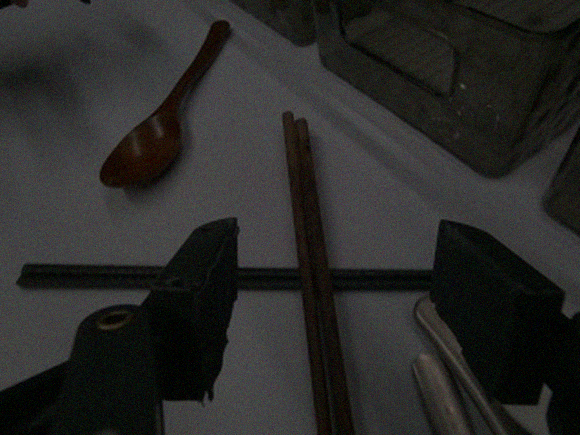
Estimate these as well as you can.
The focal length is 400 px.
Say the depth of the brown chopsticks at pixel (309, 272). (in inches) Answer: about 7.0 inches
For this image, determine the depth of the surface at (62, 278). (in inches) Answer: about 8.0 inches
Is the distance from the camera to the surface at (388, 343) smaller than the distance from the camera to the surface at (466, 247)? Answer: no
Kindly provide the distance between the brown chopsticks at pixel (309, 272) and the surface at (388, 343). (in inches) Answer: about 1.8 inches
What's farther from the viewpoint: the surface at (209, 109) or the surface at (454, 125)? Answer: the surface at (209, 109)
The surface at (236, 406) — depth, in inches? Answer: about 6.1 inches
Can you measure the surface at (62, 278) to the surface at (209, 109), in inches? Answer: about 5.4 inches
